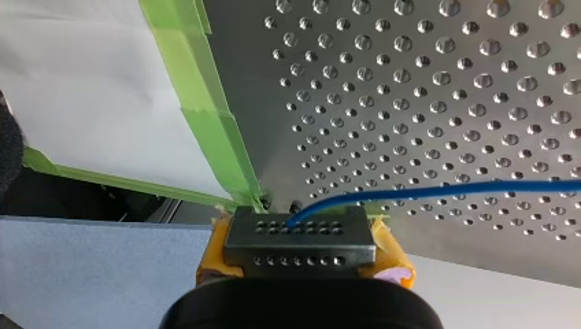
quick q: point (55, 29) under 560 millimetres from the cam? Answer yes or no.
Yes.
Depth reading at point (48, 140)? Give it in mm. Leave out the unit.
446
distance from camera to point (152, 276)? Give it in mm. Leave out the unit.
506
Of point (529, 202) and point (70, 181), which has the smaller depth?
point (529, 202)
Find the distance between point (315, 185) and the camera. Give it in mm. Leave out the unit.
336
